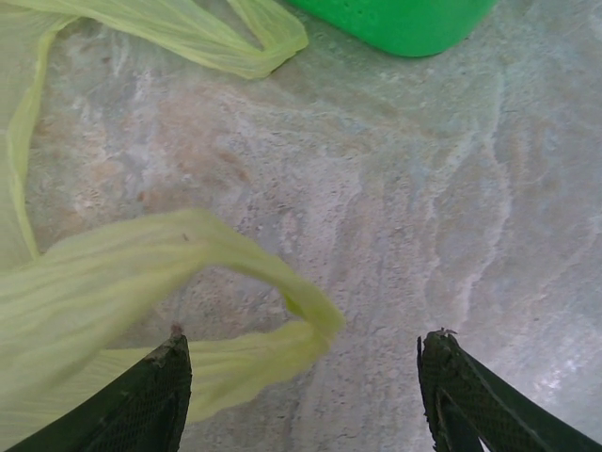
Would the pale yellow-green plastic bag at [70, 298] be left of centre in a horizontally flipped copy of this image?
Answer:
no
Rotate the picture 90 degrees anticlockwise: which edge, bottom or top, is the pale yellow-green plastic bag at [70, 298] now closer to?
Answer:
bottom
